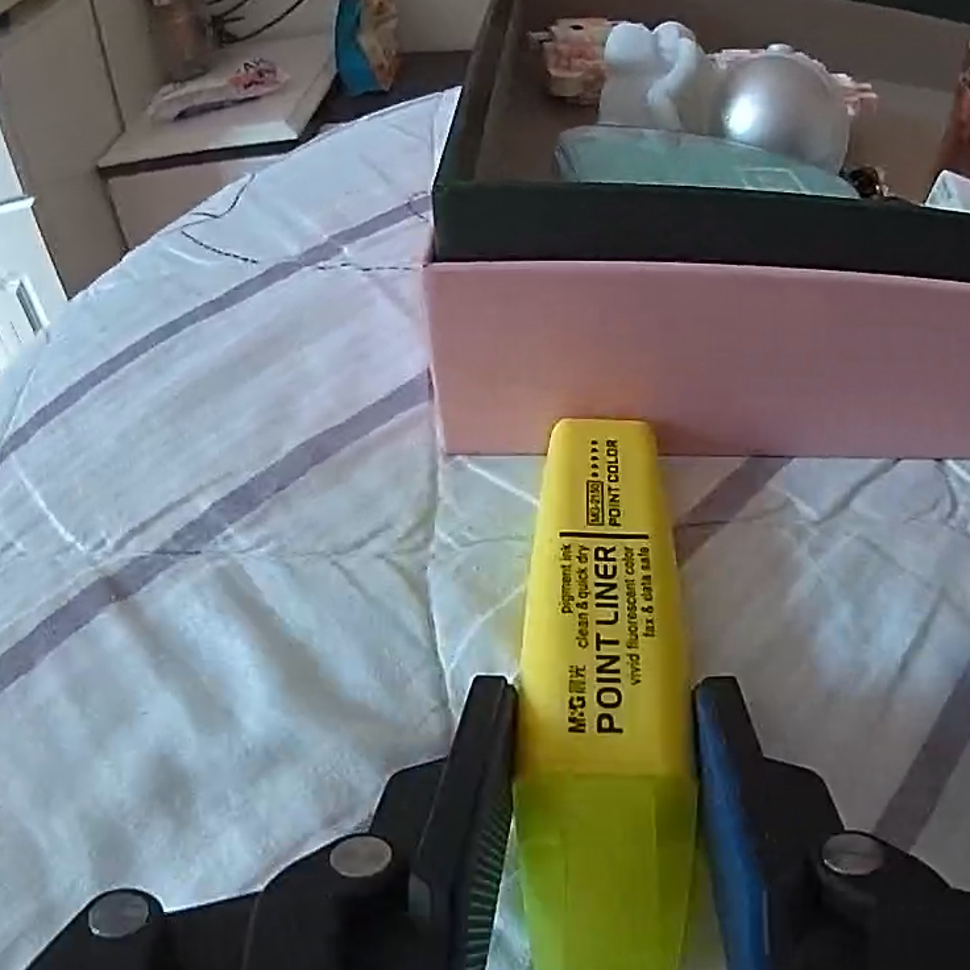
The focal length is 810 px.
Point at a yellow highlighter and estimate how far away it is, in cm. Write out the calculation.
Location: (604, 753)
Edges: (518, 707), (688, 707)
Span in the image = 688 − 518 = 170 px
Physical span ≈ 2.4 cm
Depth = focal length × physical span / span in the image = 810 × 2.4 / 170 = 11.4 cm
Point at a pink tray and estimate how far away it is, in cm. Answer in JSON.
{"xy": [736, 360], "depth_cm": 14.8}
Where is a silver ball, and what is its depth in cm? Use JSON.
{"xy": [780, 104], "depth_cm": 19.4}
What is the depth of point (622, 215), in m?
0.127
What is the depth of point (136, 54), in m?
0.909
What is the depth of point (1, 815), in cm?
10.2
